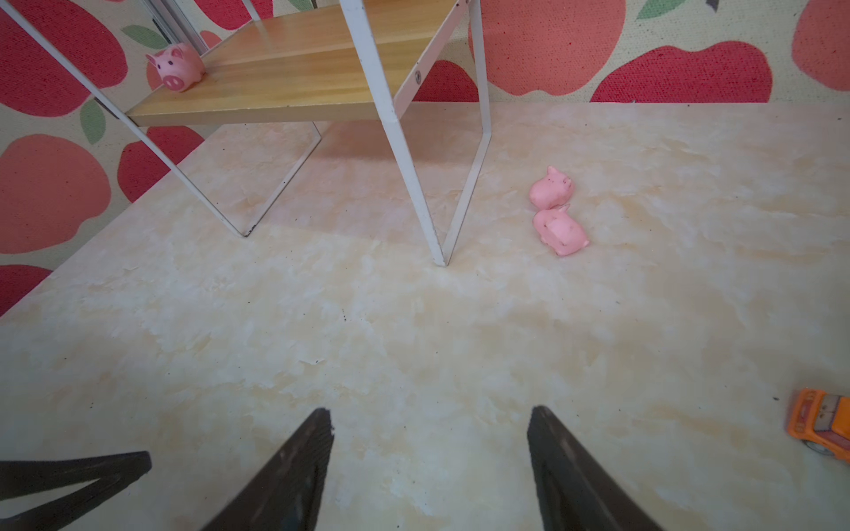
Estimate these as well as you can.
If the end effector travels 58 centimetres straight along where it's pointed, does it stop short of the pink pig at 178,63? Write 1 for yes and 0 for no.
0
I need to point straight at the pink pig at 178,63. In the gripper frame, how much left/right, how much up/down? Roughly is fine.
Left by 22 centimetres / up by 11 centimetres.
